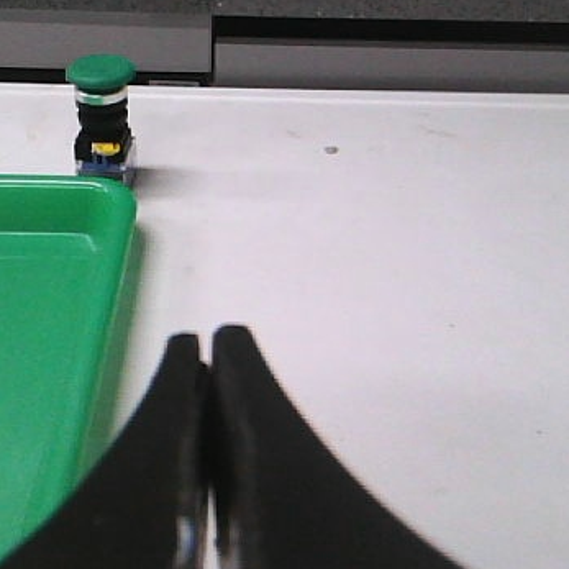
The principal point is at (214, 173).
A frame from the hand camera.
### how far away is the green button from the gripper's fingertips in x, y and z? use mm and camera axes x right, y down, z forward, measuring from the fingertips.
(-63, -88, 324)

